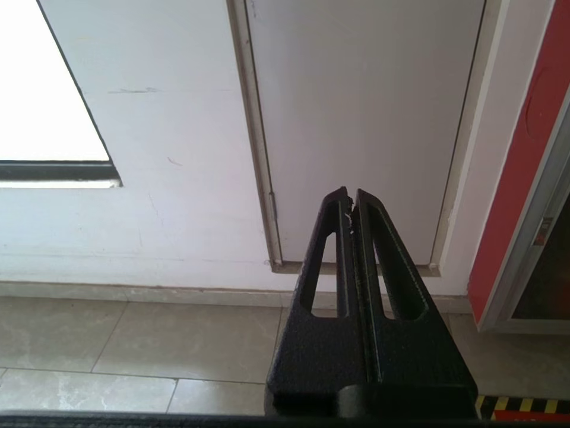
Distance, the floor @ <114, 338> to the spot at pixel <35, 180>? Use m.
0.60
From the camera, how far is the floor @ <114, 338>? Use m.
1.45
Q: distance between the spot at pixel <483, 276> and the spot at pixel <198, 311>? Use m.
1.00
